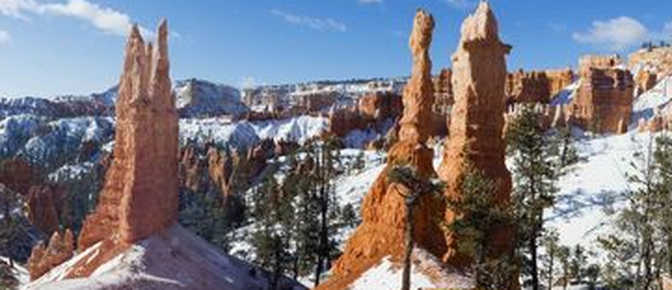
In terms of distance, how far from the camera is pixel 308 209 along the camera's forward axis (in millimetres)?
59049

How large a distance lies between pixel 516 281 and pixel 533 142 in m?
7.94

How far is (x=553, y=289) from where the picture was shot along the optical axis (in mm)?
57041

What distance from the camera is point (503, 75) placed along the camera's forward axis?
4112 cm

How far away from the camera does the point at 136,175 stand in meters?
47.6

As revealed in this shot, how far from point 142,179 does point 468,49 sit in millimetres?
25722

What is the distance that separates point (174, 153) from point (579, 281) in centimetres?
3616

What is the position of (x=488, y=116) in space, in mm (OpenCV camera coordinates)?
(9196, -1753, 39321)

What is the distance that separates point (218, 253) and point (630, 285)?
104 feet

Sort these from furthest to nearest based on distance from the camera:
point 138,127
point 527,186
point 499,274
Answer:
point 138,127 > point 527,186 > point 499,274

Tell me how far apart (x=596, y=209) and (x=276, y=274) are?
41551mm

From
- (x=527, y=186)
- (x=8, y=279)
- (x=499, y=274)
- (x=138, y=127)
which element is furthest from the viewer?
(x=8, y=279)

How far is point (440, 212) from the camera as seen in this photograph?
37.3 m

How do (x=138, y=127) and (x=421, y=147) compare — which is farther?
(x=138, y=127)

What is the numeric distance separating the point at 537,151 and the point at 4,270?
185 ft

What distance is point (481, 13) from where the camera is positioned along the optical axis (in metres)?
39.8

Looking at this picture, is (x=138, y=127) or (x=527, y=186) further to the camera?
(x=138, y=127)

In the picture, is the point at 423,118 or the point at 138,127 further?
the point at 138,127

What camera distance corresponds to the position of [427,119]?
135 feet

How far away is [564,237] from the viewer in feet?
226

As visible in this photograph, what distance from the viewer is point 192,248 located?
164 ft

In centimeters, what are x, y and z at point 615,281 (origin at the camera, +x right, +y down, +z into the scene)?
(1448, 713, 3433)

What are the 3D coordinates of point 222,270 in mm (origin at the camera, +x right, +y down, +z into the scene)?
(-9007, 9932, 49785)
